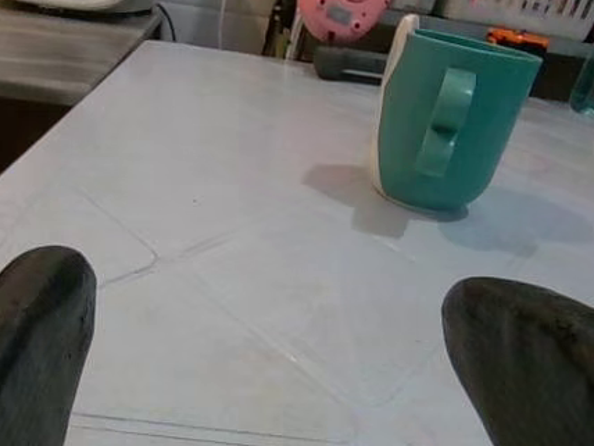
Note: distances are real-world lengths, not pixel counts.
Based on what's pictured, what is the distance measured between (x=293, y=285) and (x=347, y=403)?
70 mm

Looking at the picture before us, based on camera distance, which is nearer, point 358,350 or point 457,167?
point 358,350

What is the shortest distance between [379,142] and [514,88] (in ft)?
0.25

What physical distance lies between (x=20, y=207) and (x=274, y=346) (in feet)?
0.48

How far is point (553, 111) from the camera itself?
78.7 centimetres

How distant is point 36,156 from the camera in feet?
1.05

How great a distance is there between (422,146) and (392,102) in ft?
0.14

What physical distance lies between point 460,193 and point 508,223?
4.9cm

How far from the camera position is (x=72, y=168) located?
31.1cm

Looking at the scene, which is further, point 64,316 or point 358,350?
point 358,350

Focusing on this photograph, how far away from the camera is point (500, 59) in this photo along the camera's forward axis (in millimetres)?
291

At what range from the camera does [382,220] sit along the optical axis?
1.063ft

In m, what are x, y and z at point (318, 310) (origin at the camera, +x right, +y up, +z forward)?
(0.008, -0.035, 0.226)

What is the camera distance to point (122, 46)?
669mm

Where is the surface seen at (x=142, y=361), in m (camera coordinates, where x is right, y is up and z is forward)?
(-0.050, -0.045, 0.176)

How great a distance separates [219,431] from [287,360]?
42mm

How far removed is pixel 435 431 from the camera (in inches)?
6.97

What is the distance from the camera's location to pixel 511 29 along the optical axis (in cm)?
83.2

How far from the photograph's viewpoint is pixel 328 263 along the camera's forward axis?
26.4 cm

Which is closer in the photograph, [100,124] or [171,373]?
[171,373]

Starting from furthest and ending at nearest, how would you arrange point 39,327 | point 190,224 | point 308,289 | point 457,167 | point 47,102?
point 47,102 > point 457,167 > point 190,224 > point 308,289 > point 39,327

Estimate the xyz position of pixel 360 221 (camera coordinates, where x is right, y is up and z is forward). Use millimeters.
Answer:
(34, 1, 316)

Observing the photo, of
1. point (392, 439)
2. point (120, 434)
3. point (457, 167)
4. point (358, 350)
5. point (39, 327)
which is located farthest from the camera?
point (457, 167)
